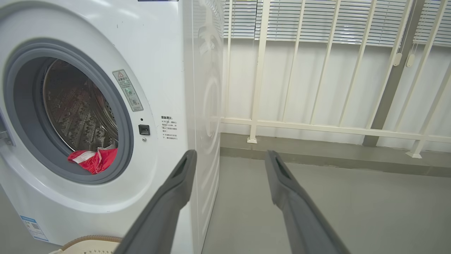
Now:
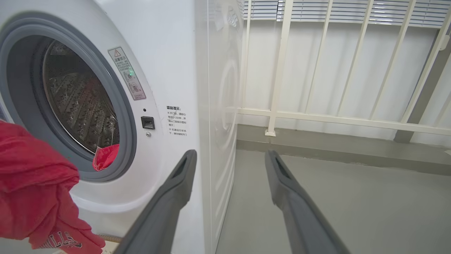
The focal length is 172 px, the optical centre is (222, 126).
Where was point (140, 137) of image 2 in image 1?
[136, 142]
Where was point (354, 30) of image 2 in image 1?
[322, 48]
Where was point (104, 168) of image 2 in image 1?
[102, 170]
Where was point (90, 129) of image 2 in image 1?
[82, 139]
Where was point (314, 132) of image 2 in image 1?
[292, 139]
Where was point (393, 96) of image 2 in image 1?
[357, 105]
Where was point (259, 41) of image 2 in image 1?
[239, 57]
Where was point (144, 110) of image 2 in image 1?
[141, 119]
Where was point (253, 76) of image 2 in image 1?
[235, 88]
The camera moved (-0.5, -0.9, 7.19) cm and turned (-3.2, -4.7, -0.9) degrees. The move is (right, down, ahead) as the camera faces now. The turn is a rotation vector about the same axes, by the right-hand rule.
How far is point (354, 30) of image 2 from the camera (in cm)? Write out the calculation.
Match in image 1: (322, 48)
Lens distortion: too large to triangulate
Depth ≈ 89.4 cm
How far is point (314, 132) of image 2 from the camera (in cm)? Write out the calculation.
Match in image 1: (292, 139)
Lens distortion: small
Without the rotation = (292, 139) rotated by (3.2, 4.7, 0.9) degrees = (309, 131)
Shift in x = 309 - 314 = -5 px, too small to triangulate
Depth ≈ 120.0 cm
